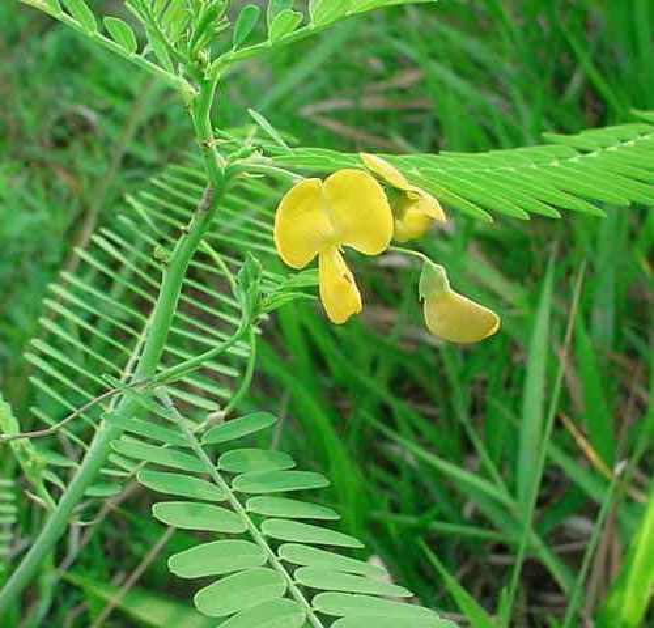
<question>What's the camera depth reading for the yellow pea-like flower at <332, 232> (inches)? No need to be exact. Don't use digits.</question>
<answer>Eleven inches</answer>
<question>distance the yellow pea-like flower at <332, 232> and the small oval leaflet at <368, 606>
Answer in inches. No need to be exact. Don't use digits.</question>
<answer>Two inches</answer>
